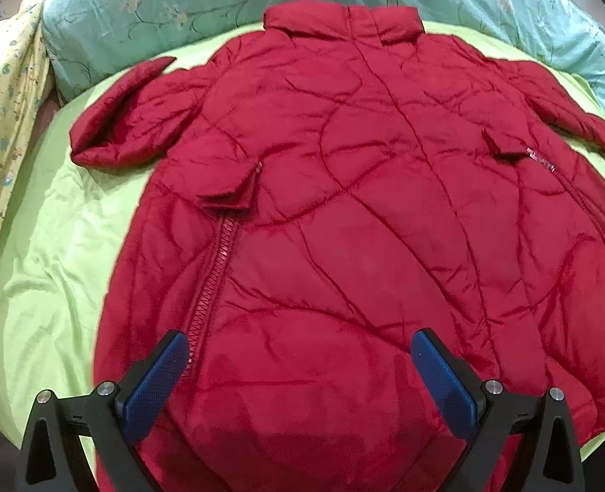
greater camera distance (the spot at pixel (144, 379), the spot at pixel (309, 440)): The spot at pixel (309, 440)
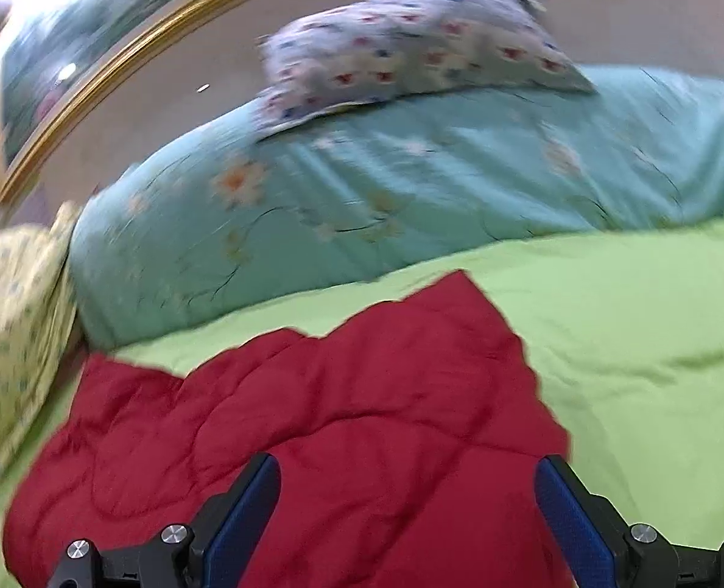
greater camera distance (the spot at pixel (116, 356), the spot at pixel (632, 115)): The spot at pixel (116, 356)
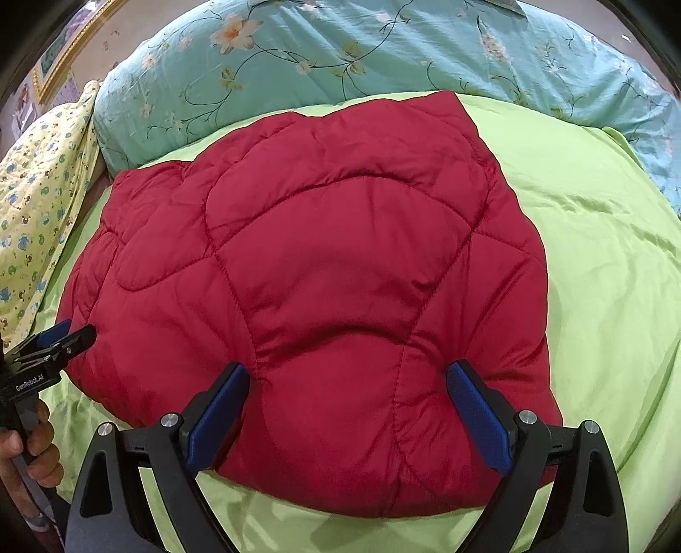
greater camera distance (the spot at pixel (287, 184), the spot at pixel (307, 478)): The spot at pixel (287, 184)
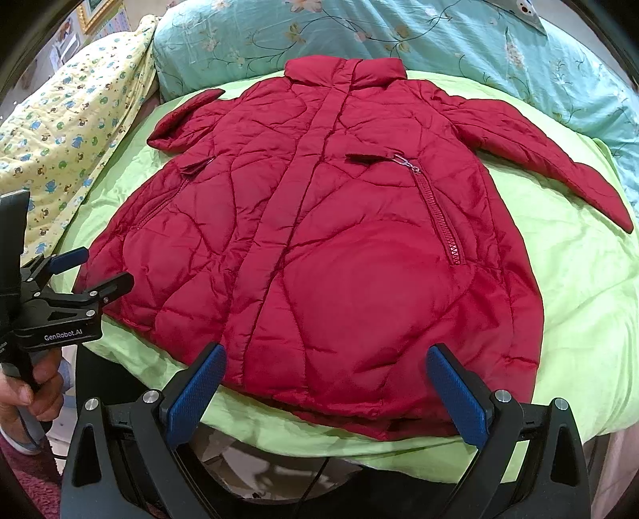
greater camera distance (the spot at pixel (318, 452), the spot at pixel (449, 188)): The spot at pixel (449, 188)
